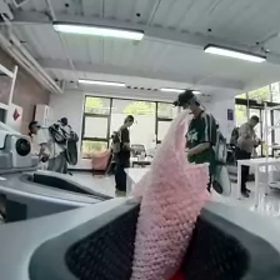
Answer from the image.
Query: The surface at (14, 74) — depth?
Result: Approx. 2.15 m.
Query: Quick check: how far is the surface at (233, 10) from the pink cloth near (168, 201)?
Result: Approx. 2.73 m.
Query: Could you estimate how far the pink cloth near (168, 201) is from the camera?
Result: Approx. 0.10 m.
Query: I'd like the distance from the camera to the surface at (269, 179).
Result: Approx. 3.54 m.
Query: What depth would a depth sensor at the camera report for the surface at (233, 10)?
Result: Approx. 1.90 m.
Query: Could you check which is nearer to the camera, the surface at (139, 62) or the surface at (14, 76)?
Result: The surface at (14, 76).
